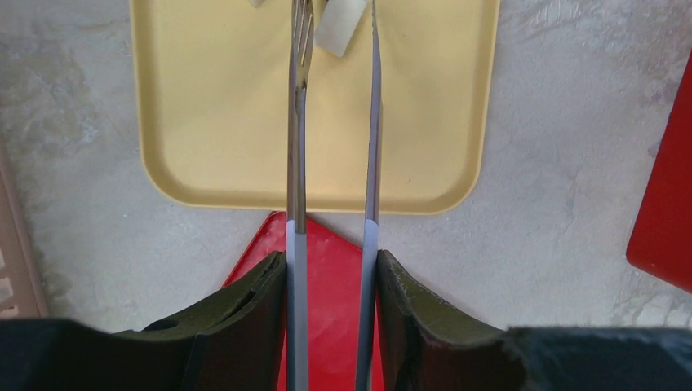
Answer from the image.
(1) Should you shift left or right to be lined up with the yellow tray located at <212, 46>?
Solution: Looks like left.
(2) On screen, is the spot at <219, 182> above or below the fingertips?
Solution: The spot at <219, 182> appears above the fingertips in the picture.
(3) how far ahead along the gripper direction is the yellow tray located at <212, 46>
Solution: The yellow tray located at <212, 46>: 0.139 meters.
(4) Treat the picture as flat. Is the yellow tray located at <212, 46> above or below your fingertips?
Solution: The yellow tray located at <212, 46> appears above the fingertips in the picture.
